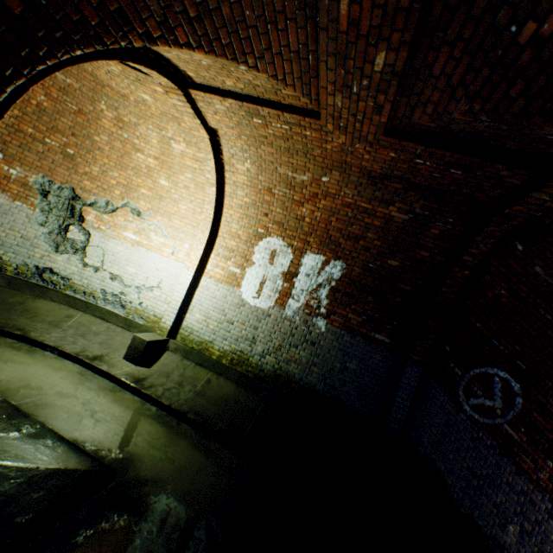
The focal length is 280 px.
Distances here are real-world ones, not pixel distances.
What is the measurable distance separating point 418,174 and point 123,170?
6.07 meters

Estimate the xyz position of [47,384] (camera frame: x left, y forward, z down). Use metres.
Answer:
(3.30, 3.98, 1.56)

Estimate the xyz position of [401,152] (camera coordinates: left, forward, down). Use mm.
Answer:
(-1614, 3574, -1603)

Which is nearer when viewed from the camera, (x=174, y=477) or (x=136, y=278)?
(x=174, y=477)

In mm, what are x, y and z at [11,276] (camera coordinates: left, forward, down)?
(5672, 5922, 9)

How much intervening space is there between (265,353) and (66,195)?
569 centimetres

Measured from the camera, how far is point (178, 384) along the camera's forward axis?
528cm

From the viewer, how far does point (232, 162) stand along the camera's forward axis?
18.0 feet

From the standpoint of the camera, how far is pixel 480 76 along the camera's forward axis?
7.36 feet

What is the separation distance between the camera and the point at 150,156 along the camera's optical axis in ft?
19.9

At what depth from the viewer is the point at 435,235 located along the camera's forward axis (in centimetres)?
478

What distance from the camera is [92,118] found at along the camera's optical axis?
5.64 meters

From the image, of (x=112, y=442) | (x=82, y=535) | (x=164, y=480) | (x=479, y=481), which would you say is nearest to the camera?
(x=82, y=535)

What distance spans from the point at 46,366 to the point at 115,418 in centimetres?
164

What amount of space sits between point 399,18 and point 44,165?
707 centimetres

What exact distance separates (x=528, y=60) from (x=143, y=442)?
210 inches

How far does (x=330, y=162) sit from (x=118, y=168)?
483 centimetres

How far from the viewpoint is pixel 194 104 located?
4305 mm

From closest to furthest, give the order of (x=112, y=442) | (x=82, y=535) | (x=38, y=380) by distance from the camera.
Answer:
(x=82, y=535), (x=112, y=442), (x=38, y=380)

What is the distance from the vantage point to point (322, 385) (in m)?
5.58

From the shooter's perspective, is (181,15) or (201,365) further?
(201,365)

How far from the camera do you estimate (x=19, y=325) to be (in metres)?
5.16
